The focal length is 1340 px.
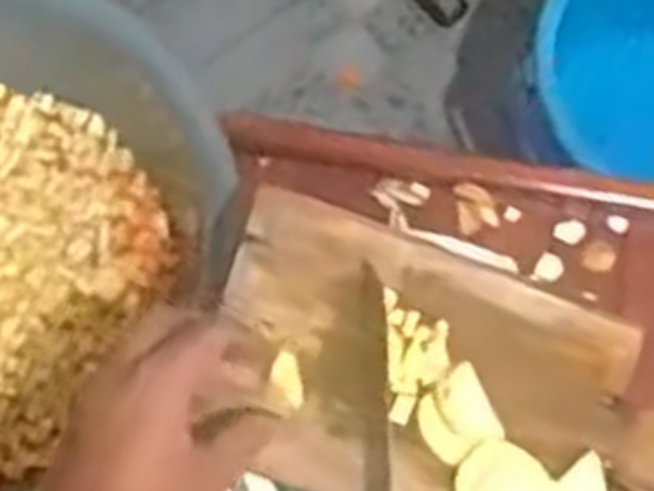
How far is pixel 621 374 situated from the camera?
62.0 centimetres

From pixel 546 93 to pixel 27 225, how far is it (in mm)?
608

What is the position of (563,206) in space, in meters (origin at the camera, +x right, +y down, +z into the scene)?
(0.151, -0.026, 0.857)

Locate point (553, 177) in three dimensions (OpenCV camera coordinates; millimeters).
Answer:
(145, -44, 864)

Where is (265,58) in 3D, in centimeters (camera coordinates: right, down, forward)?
(-7.0, -21.2, 150.5)

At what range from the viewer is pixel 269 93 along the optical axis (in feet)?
4.917

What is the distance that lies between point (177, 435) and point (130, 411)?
2.2 centimetres

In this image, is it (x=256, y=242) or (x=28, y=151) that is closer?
(x=256, y=242)

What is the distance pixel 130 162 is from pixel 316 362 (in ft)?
0.806

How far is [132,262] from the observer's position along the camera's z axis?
79.2cm

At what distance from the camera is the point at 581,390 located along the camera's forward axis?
61.7cm

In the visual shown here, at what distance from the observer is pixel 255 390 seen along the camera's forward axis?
23.92 inches

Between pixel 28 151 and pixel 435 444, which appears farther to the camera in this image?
pixel 28 151

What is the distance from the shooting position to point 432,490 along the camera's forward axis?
60.1cm

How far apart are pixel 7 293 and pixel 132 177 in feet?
0.350

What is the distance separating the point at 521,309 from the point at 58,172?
310 millimetres

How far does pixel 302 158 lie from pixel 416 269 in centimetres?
22.5

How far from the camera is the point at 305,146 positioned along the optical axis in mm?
837

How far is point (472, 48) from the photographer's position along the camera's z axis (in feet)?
4.912

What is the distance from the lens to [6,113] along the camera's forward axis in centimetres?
80.3
